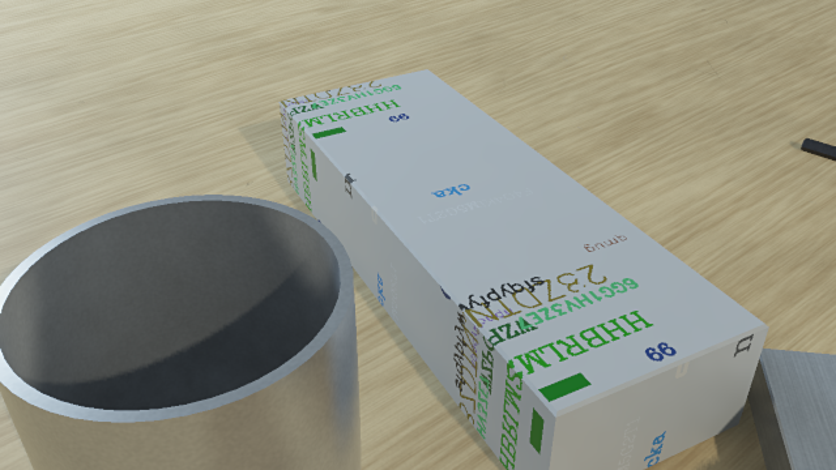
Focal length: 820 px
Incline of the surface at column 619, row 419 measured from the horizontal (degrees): 90
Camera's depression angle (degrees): 35
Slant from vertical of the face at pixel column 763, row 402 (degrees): 0
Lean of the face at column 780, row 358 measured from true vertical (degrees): 90
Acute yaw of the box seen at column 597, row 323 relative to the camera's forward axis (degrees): 27
